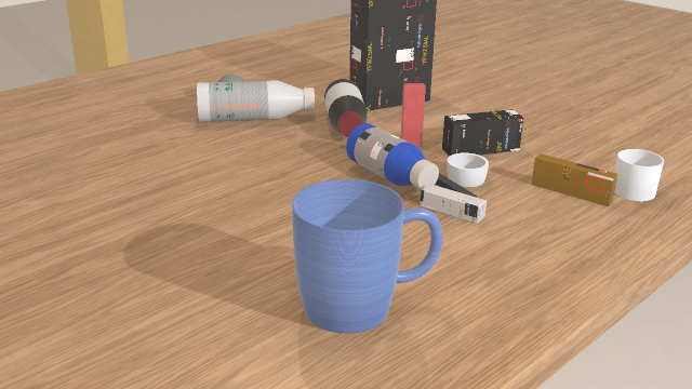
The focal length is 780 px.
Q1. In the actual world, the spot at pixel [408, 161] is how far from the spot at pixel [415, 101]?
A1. 13 cm.

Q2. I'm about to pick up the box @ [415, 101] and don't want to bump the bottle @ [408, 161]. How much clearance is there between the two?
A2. 4 cm.

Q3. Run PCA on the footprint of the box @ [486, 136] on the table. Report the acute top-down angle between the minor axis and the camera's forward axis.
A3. 16°.

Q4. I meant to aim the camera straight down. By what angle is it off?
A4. 63°.

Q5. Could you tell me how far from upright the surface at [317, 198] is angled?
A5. 0°.

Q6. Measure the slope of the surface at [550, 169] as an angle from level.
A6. 90°.

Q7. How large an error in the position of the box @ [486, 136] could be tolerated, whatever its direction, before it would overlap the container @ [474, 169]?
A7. 3 cm.

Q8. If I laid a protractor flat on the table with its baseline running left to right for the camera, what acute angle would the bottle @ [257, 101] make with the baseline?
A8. 8°.

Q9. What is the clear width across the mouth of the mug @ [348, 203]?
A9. 8 cm.

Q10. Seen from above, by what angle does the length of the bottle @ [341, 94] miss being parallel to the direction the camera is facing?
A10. 6°.

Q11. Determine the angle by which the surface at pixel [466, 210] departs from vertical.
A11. 1°.

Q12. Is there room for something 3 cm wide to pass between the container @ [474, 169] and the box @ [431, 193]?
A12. Yep.

